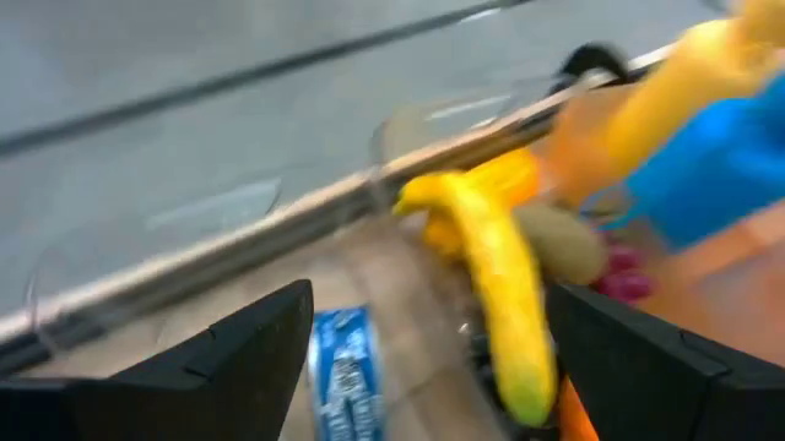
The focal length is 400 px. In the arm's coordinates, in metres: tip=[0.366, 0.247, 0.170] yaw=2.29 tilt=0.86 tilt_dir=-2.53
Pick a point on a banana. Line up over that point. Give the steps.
Banana: at (492, 282)
Spot straight below the gripper: (378, 382)
Error right in the picture ≈ 0.053 m
Error up in the picture ≈ 0.039 m
Picture right, in the arm's axes = (cos(yaw), sin(yaw)) = (cos(2.29), sin(2.29)) = (-0.659, 0.752)
Picture up, in the arm's axes = (-sin(yaw), cos(yaw)) = (-0.752, -0.659)
Move = error right · picture right + error up · picture up = 0.053 · (-0.659, 0.752) + 0.039 · (-0.752, -0.659) = (-0.064, 0.014) m
New position = tip + move = (0.366, 0.247) + (-0.064, 0.014) = (0.302, 0.261) m
Distance to move = √((-0.064)² + 0.014²) = 0.066 m
Lined up already (within 0.02 m)? 0.066 ≥ 0.02, so no
